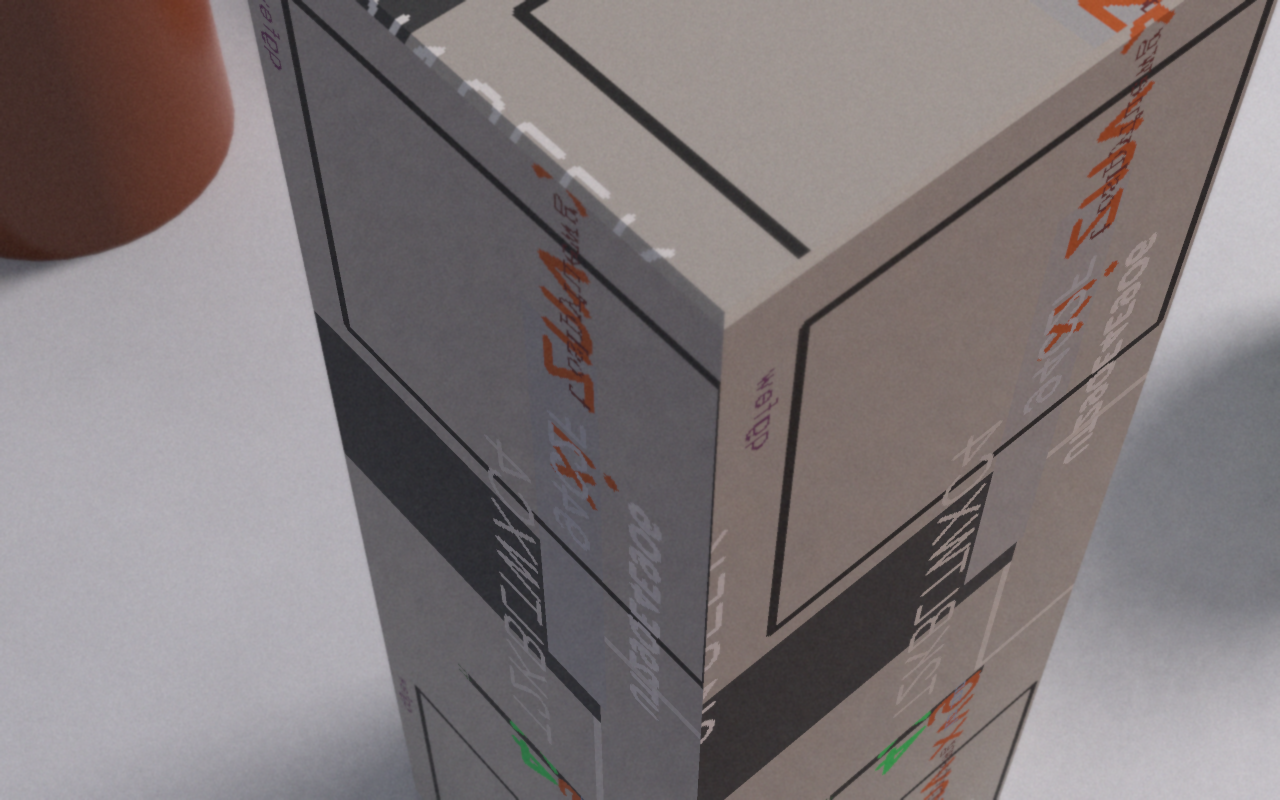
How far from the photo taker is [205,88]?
417 millimetres

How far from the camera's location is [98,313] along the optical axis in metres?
0.412

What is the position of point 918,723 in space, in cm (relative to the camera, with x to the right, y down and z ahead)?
(3.7, 4.3, 27.7)

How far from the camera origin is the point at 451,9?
17.8 cm

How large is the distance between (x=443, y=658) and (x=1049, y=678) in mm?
128

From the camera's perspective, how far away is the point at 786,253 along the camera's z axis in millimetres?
163

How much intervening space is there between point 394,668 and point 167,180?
14.6 cm

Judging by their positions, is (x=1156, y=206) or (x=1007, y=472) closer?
(x=1156, y=206)

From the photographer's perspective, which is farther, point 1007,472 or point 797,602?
point 1007,472

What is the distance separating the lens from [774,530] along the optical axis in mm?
194

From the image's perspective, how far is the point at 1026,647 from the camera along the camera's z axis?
0.291 m

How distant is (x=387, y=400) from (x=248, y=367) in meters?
0.172

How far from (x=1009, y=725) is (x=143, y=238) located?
208 mm

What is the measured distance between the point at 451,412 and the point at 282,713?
155mm

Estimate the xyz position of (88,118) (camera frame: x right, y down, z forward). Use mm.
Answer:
(-105, -53, 391)

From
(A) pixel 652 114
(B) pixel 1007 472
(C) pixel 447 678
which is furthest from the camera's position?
(C) pixel 447 678

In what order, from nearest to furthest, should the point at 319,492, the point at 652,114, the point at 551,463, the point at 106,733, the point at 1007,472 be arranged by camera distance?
the point at 652,114, the point at 551,463, the point at 1007,472, the point at 106,733, the point at 319,492

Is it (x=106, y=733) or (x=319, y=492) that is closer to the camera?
(x=106, y=733)

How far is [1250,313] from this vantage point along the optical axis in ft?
1.352

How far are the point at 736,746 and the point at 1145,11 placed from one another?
0.309 ft

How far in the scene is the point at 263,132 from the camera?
44.0 cm

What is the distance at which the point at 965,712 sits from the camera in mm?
291

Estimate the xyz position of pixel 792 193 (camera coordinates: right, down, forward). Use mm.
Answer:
(12, -17, 166)
